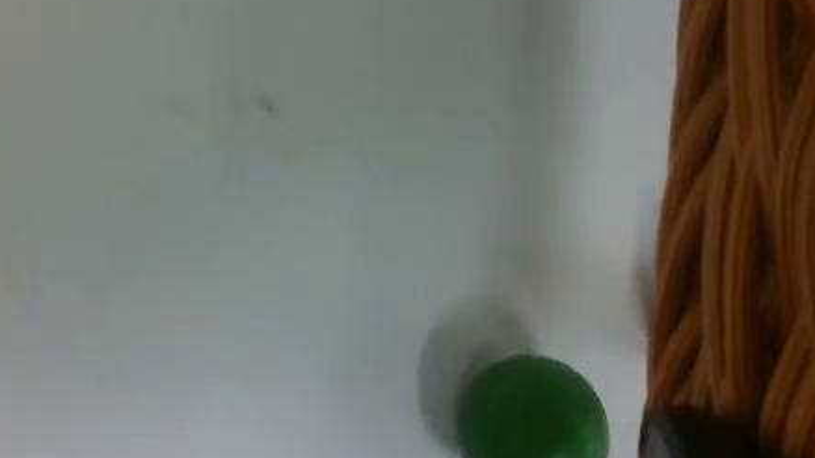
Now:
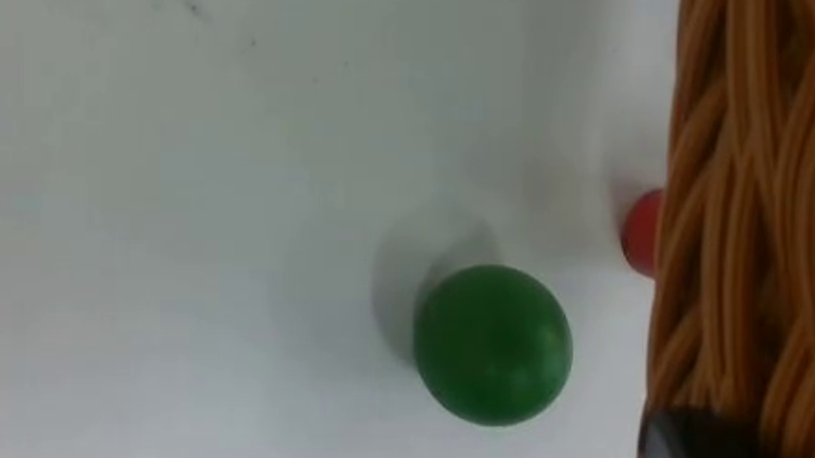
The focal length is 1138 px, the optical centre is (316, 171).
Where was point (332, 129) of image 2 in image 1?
[388, 222]
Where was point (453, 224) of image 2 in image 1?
[495, 313]
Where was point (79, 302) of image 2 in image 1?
[151, 379]
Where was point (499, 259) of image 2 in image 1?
[539, 350]
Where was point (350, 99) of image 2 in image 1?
[406, 194]
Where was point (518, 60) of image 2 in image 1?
[560, 161]
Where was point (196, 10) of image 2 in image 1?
[270, 110]
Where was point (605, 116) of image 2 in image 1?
[638, 215]
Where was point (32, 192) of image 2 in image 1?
[115, 275]
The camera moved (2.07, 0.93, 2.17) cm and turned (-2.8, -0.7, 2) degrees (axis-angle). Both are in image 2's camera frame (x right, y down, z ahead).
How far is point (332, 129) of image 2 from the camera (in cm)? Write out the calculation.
Match in image 1: (388, 222)
Lens distortion: small
Without the rotation = (388, 222) rotated by (2.8, 0.7, -2) degrees = (403, 164)
Parallax in x = 403 - 332 = 71 px
Pixels from centre = 403 - 316 = 87 px
Depth = (focal length * move right - pixels from centre * move ahead) / parallax = (1138 * 2.07 - 87 * 2.17) / 71 = (2355.66 - 188.79) / 71 = 2166.87 / 71 = 30.5 cm
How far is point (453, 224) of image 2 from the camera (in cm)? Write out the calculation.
Match in image 1: (495, 313)
Lens distortion: small
Without the rotation = (495, 313) rotated by (2.8, 0.7, -2) degrees = (512, 251)
Parallax in x = 512 - 453 = 59 px
Pixels from centre = 512 - 316 = 196 px
Depth = (focal length * move right - pixels from centre * move ahead) / parallax = (1138 * 2.07 - 196 * 2.17) / 59 = (2355.66 - 425.32) / 59 = 1930.34 / 59 = 32.7 cm
